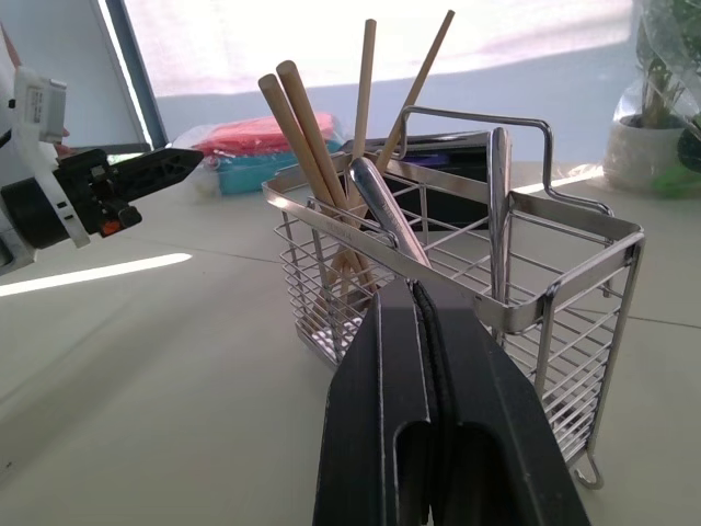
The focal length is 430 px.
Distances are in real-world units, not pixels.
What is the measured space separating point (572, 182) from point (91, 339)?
61.5 centimetres

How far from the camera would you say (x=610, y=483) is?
224mm

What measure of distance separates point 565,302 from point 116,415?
31.2 centimetres

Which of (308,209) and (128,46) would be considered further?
(128,46)

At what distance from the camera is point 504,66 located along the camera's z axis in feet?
2.389

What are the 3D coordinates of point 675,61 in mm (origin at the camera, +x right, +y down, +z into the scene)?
(336, -209, 436)

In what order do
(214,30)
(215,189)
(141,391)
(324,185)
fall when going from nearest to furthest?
(324,185) < (141,391) < (215,189) < (214,30)

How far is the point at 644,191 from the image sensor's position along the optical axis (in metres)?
0.514

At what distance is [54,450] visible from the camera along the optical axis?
292mm

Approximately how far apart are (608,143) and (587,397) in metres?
0.448

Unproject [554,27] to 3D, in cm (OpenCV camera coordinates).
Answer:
(33.1, -38.0, 67.8)

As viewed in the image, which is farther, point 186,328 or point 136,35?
point 136,35

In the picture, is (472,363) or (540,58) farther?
(540,58)

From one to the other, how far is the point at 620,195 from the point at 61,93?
0.594 m

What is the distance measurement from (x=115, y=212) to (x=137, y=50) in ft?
3.017

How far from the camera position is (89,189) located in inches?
11.91

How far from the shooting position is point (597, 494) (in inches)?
8.66

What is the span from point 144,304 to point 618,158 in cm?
58.1

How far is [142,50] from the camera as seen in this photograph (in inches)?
39.79

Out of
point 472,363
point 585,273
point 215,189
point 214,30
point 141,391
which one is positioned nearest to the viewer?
point 472,363

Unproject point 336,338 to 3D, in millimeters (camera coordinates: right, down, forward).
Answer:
(-7, 50, 297)

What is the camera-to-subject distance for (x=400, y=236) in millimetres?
189

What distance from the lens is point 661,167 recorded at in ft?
1.592
